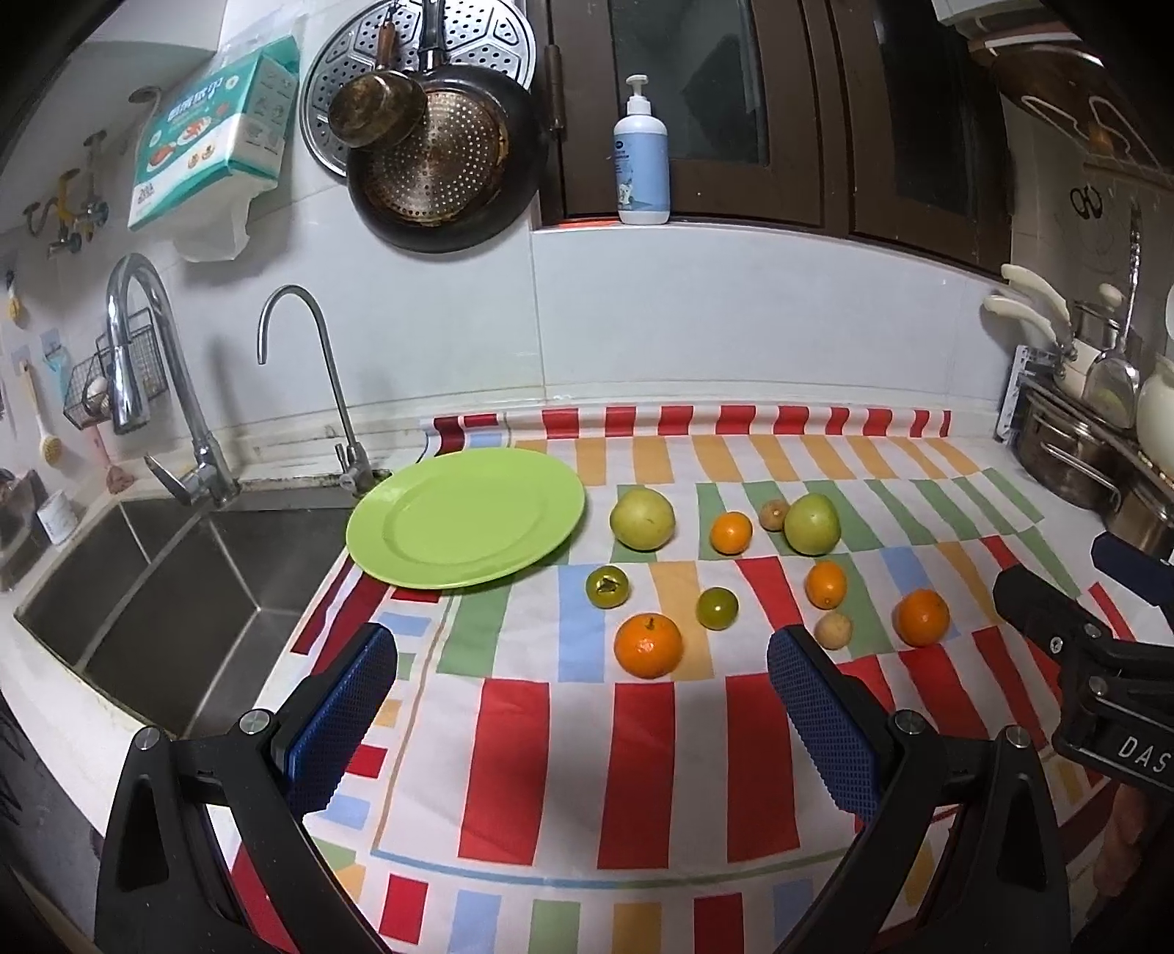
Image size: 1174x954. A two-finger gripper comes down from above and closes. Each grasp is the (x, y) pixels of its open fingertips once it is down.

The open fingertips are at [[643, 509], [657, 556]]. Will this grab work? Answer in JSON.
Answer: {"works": true}

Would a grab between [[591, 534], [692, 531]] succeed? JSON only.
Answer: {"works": true}

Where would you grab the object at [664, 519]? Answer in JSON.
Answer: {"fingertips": [[589, 539], [690, 522]]}

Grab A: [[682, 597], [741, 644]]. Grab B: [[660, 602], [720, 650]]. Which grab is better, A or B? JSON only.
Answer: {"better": "A", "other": "slips"}

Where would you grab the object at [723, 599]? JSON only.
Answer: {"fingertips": [[682, 630], [746, 602]]}

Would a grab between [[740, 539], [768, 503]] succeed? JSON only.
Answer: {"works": false, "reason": "slips"}

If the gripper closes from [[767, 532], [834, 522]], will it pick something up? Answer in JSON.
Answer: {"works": true}

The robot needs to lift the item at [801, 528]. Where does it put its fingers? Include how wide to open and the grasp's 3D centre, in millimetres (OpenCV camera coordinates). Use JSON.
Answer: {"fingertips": [[773, 539], [842, 531]], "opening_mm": 68, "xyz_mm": [184, 29, 333]}

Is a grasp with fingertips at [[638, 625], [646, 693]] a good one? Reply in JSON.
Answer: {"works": true}

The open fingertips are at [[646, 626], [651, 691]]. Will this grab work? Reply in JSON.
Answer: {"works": true}

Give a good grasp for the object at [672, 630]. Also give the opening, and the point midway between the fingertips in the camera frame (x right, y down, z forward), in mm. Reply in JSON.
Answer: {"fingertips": [[583, 659], [710, 650]], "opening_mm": 79, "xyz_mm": [40, 95, 262]}

